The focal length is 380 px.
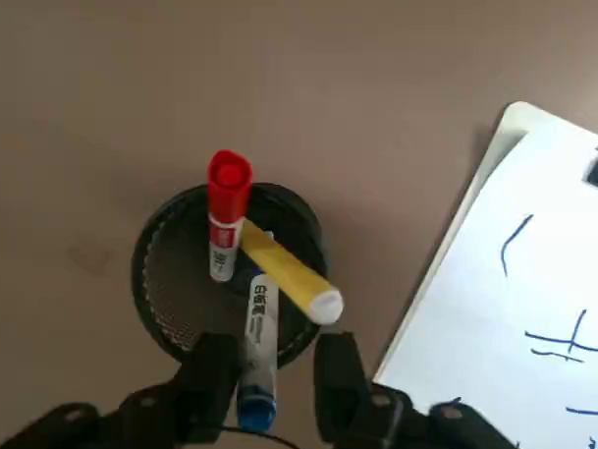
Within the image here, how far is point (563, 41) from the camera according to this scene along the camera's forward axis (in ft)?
0.76

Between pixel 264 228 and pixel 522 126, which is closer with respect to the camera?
pixel 264 228

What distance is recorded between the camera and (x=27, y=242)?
0.27 meters

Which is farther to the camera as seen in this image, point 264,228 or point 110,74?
point 110,74

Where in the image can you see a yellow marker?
(285,279)

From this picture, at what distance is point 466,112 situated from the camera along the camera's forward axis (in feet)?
0.79

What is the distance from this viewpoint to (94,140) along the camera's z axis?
257 mm

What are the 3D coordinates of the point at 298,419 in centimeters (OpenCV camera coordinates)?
(-0.1, 14.5, 27.8)

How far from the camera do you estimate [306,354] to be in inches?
10.65

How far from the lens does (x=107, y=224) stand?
0.27 meters

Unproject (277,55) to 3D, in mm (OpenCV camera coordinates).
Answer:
(-14, -107, 243)

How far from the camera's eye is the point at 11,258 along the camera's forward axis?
273 millimetres

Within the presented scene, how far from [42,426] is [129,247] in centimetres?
19.4

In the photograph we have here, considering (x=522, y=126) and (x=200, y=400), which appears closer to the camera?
(x=200, y=400)

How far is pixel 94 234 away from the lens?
0.27m

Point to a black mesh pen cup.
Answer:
(171, 287)

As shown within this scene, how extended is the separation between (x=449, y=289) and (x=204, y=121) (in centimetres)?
19.9

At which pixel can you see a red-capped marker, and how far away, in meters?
(225, 213), 0.134 meters

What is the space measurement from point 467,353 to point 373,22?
229 millimetres

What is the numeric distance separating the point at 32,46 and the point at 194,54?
10.7 cm
